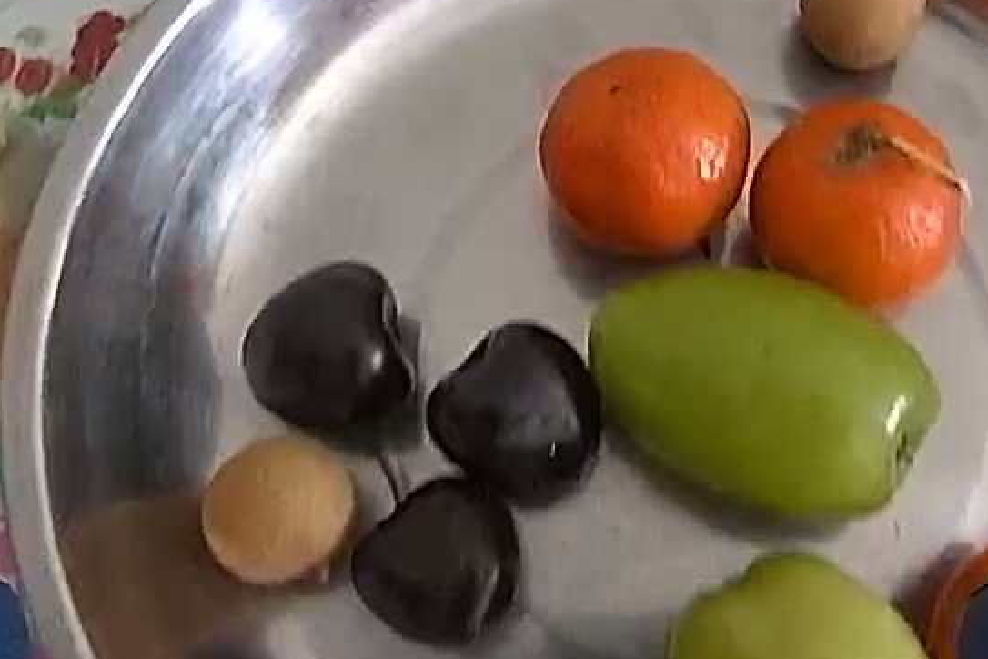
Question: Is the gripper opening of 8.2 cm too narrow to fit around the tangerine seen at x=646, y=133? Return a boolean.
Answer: false

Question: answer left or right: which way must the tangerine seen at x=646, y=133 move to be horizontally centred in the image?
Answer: left

